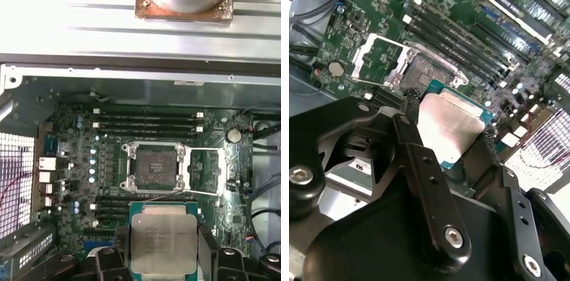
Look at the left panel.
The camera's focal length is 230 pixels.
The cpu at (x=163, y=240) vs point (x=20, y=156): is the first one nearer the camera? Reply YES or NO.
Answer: YES.
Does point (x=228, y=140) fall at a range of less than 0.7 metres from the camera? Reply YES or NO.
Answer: YES.
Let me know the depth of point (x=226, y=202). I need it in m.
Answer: 0.335 metres.
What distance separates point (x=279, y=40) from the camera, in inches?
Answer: 14.5 inches.
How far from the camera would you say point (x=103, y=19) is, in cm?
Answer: 38.1 centimetres.
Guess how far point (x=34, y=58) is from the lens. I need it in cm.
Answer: 20.1 centimetres.
